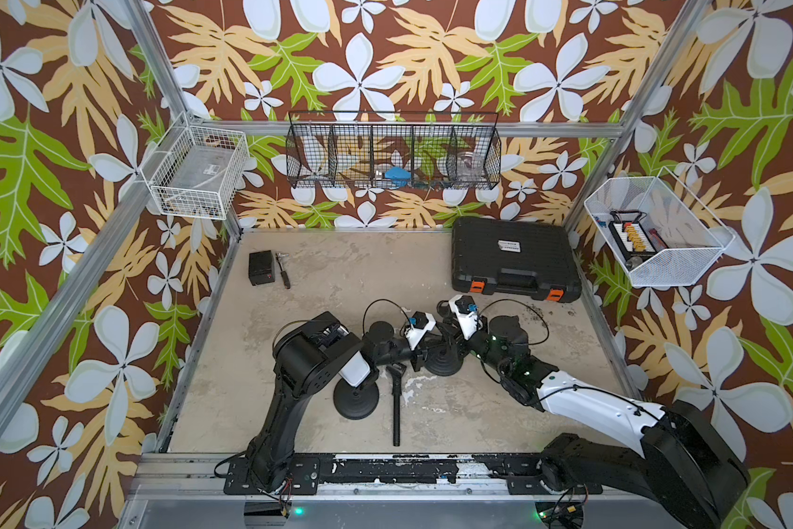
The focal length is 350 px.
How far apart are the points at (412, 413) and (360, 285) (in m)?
0.409
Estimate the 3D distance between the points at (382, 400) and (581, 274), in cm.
81.3
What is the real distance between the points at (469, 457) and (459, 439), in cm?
4.3
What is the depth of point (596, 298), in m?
1.106
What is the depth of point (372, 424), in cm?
83.3
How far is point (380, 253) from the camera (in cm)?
117.2
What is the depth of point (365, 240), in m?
1.217
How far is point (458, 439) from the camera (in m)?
0.811
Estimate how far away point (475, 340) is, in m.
0.736
